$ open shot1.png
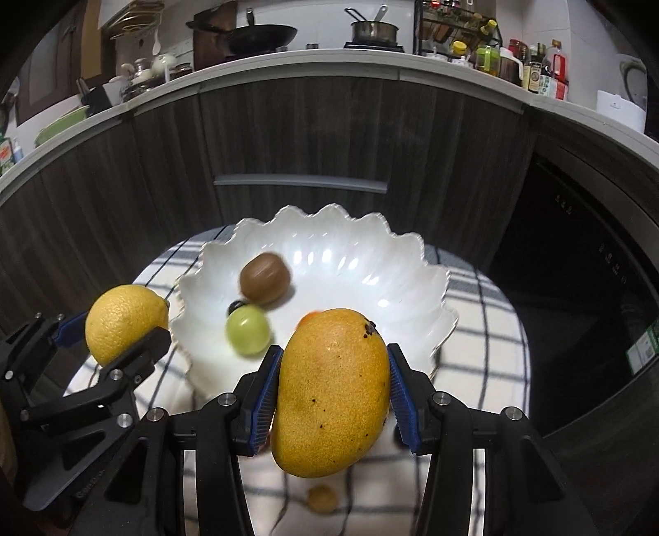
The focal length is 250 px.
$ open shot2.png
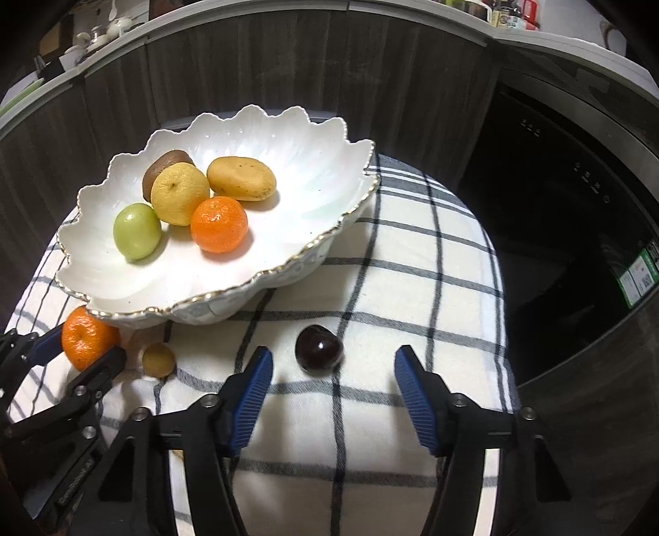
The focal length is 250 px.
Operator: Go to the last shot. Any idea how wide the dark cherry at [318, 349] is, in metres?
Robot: 0.03m
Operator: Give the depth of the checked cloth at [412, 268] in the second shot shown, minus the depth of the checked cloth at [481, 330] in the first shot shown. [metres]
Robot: -0.08m
